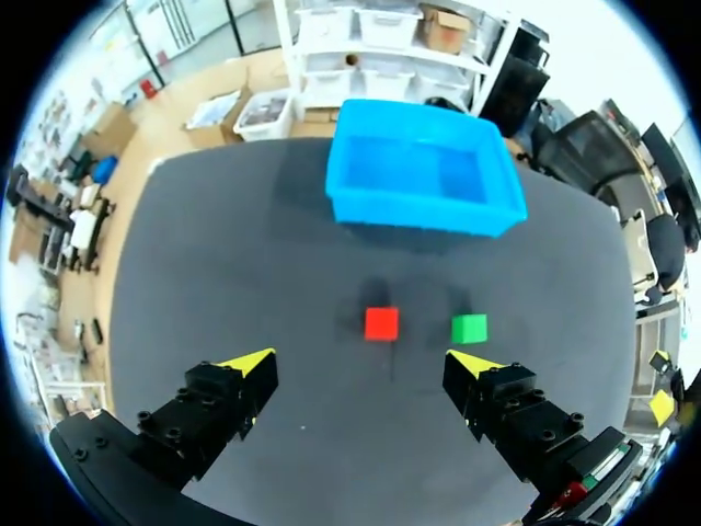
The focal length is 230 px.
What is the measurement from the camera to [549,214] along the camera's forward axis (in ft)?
0.981

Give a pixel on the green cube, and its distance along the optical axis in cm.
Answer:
(470,327), 21.9 cm

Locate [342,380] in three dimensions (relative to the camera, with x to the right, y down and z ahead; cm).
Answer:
(-2.0, 12.1, 22.8)

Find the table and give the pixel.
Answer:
(220, 252)

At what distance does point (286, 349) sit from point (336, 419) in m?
0.097

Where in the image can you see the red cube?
(382, 322)

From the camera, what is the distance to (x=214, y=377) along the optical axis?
0.065m

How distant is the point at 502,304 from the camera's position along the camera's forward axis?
255 millimetres

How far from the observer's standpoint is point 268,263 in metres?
0.261

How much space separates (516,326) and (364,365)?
204 mm

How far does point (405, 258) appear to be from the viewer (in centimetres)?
26.7

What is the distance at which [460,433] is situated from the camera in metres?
0.210

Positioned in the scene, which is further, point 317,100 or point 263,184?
point 317,100

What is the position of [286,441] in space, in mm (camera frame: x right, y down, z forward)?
(-86, 202, 204)

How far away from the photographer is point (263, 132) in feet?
3.498

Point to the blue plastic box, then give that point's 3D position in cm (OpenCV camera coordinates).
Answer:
(416,209), at (5.9, -6.2, 23.4)

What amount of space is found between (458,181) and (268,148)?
0.974 ft

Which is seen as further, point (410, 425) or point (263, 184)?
point (263, 184)

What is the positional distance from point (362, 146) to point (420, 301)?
234mm

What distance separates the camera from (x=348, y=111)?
249 mm

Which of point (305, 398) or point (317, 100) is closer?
point (305, 398)
